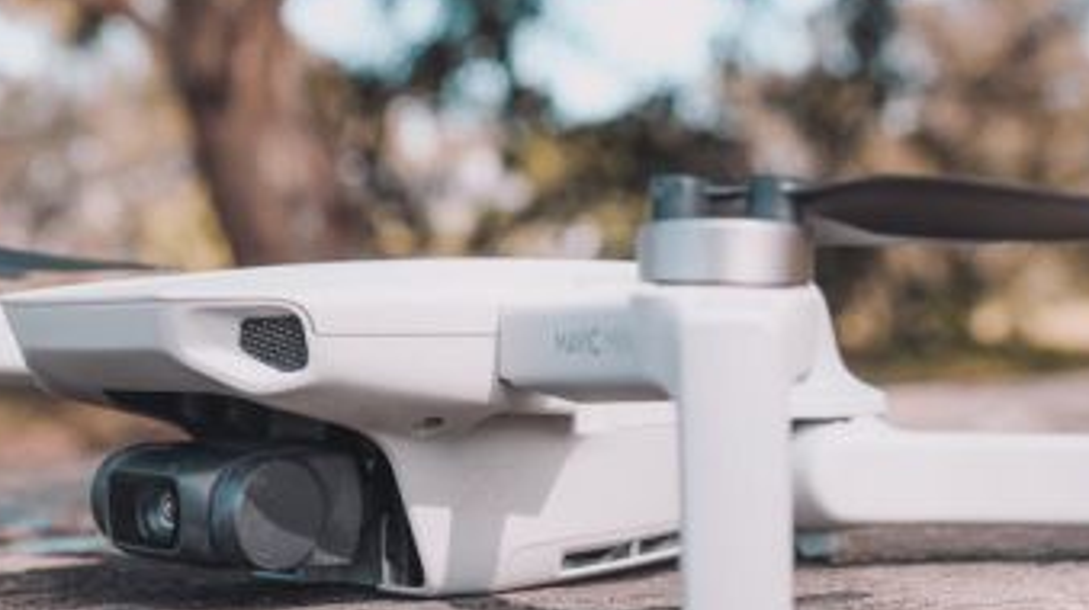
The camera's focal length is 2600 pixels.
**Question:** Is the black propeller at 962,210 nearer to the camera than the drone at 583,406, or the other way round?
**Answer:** The black propeller is closer to the camera.

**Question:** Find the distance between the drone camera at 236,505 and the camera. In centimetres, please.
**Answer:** Looks like 32.2 centimetres.

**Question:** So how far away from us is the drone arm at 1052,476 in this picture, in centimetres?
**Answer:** Close to 31.3 centimetres.

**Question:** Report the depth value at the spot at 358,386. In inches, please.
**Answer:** The spot at 358,386 sits about 12.3 inches away.

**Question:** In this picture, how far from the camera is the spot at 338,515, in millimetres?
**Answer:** 336 millimetres from the camera.

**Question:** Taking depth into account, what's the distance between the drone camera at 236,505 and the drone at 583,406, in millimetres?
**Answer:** About 49 millimetres apart.

